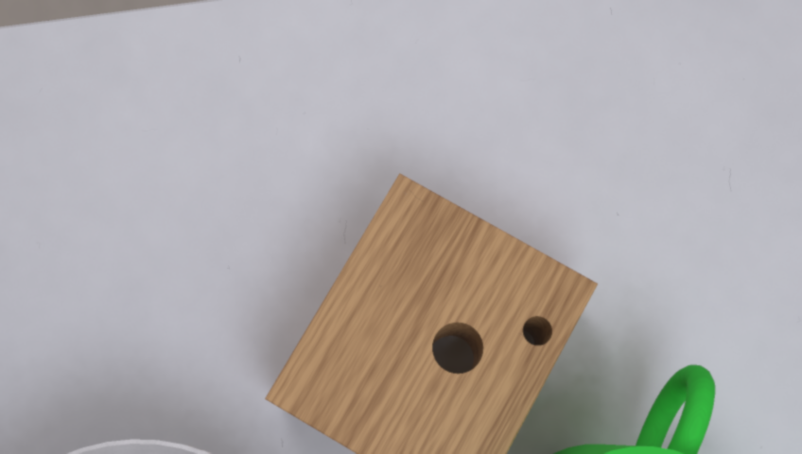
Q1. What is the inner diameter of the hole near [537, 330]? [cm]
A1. 1.1 centimetres

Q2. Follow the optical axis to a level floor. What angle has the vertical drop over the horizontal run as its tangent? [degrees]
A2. 78°

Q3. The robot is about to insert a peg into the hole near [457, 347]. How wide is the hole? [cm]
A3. 2.0 centimetres

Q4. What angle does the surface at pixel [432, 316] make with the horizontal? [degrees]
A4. 0°

